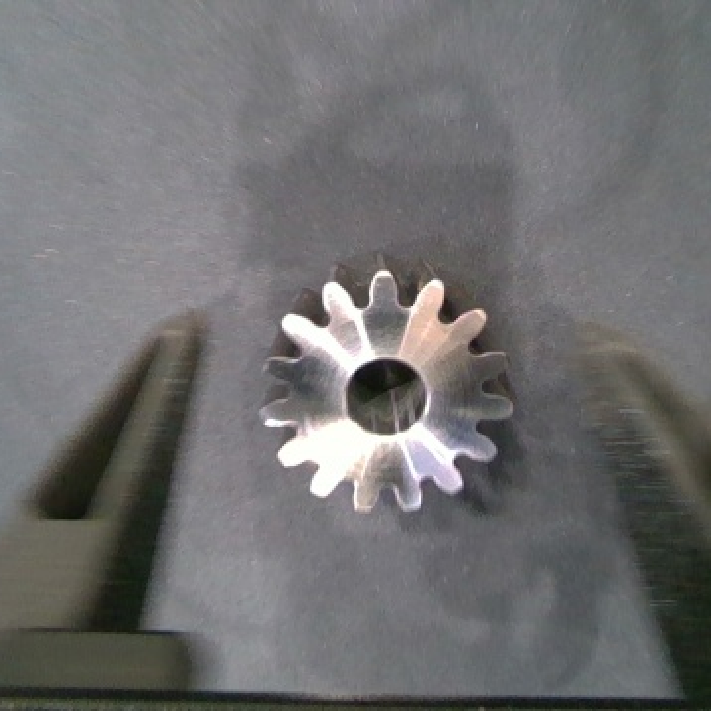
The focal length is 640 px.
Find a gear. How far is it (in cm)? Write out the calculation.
Pixel: (384, 407)
Edges: (339, 285), (422, 479)
Apparent size = √((422 - 339)² + (479 - 285)²) = 211 px
Real size ≈ 4.2 cm
Distance from the camera = focal length × real size / apparent size = 640 × 4.2 / 211 = 12.7 cm
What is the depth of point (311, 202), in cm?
14.6
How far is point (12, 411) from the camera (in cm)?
16.2
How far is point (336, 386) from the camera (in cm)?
12.4
